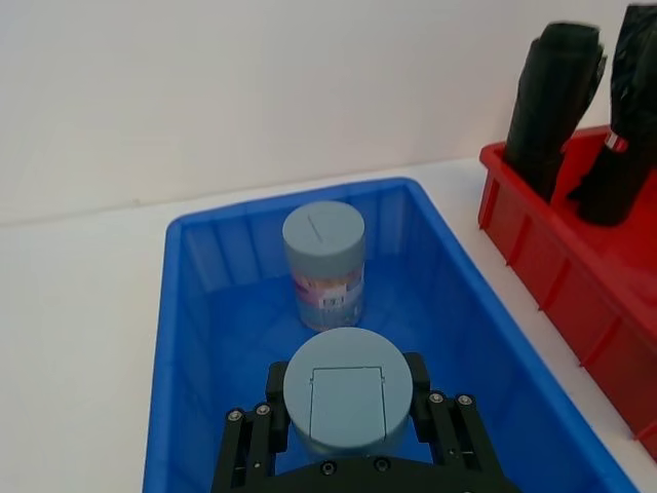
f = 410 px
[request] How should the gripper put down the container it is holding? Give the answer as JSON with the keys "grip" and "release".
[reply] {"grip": "keep it firm but gentle around the sides, with the lid facing up", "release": "open the jaws slowly once the base rests on a flat surface"}
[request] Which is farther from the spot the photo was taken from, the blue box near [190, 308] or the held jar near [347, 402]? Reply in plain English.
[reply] The farther one is the blue box.
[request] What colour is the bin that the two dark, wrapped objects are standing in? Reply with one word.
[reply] Red
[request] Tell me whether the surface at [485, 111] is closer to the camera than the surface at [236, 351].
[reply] No
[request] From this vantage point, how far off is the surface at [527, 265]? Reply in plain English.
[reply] That's 30.6cm.
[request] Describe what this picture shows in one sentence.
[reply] A black gripper holds a container with a round grey lid over a blue bin that has a similar lidded jar inside, while a red bin with two dark objects stands to the right on a white surface.
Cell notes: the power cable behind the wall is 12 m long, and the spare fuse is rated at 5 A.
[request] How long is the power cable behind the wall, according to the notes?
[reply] The power cable behind the wall is 12 m long.
